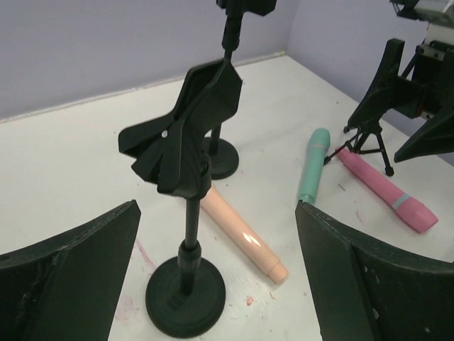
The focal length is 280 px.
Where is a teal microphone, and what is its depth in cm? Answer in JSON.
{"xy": [313, 163], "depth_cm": 55.9}
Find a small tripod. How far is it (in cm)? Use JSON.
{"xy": [369, 129], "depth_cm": 57.2}
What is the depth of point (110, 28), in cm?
57.9
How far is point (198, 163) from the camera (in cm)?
16.6
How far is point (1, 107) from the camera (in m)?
0.55
